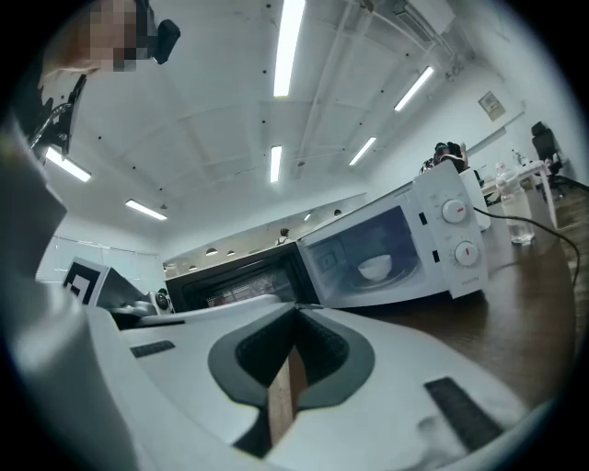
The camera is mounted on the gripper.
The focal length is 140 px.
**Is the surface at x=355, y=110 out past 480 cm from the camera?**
no

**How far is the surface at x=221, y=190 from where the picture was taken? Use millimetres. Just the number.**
3759

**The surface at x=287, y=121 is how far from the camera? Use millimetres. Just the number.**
2494

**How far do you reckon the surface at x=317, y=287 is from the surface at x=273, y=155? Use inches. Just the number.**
105.3

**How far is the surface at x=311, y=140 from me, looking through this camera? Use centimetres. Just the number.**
305.2

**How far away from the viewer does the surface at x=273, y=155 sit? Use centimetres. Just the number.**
244.1

